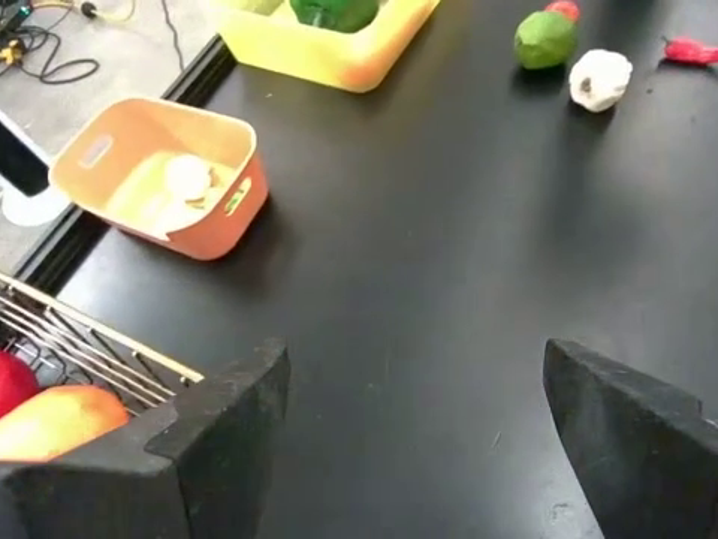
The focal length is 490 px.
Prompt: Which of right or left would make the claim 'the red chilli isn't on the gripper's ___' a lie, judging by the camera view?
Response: Right

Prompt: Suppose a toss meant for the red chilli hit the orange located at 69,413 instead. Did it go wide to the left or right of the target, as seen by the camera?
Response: Left

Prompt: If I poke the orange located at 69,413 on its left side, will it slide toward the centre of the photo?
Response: Yes

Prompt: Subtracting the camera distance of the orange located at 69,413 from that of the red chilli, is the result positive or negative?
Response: Positive

